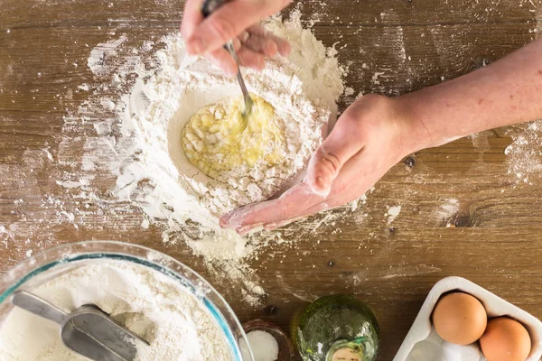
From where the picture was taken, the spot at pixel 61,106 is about 26.1 in away.
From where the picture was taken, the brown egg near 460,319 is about 24.1 in away.
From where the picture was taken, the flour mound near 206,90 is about 25.2 in away.
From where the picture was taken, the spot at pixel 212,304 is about 23.7 in away.
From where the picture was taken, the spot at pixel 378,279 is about 26.3 in away.
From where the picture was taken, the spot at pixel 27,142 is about 26.2 in away.
